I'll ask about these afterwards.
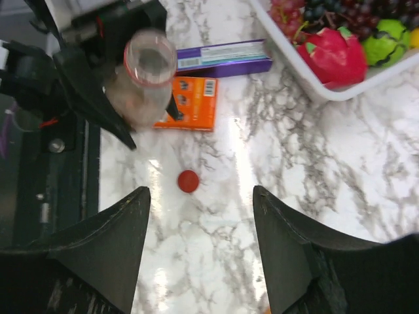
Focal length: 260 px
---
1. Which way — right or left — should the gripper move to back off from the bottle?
Right.
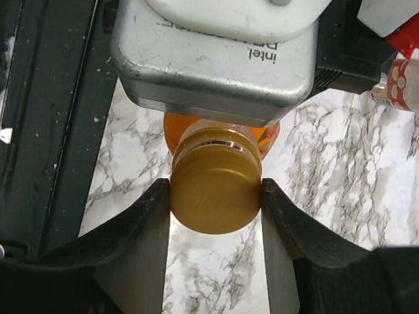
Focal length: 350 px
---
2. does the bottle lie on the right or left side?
Right.
